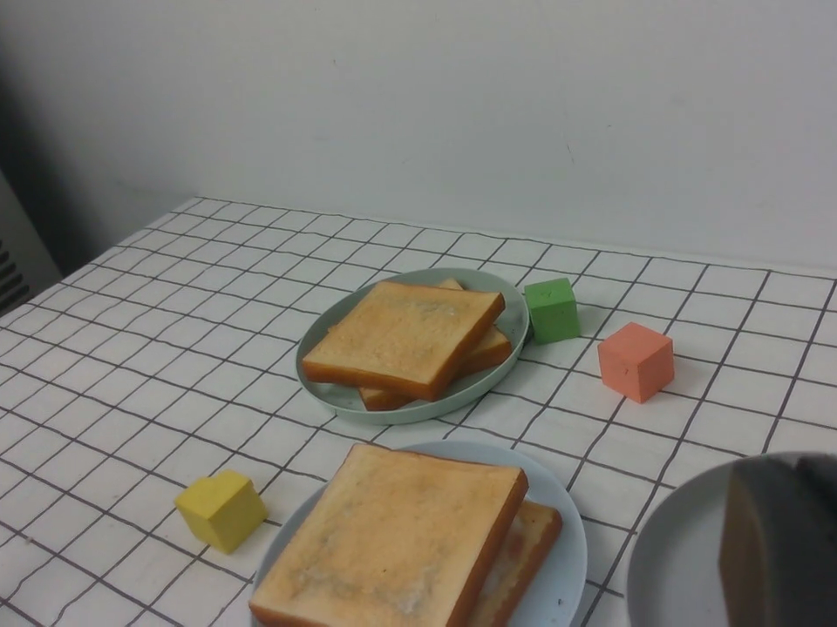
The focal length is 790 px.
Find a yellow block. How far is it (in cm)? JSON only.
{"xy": [221, 506], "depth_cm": 48.1}
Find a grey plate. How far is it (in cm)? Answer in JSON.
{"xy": [674, 586], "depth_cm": 40.8}
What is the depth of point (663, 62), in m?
0.568
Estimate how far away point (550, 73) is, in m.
0.619
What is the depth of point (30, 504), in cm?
57.0
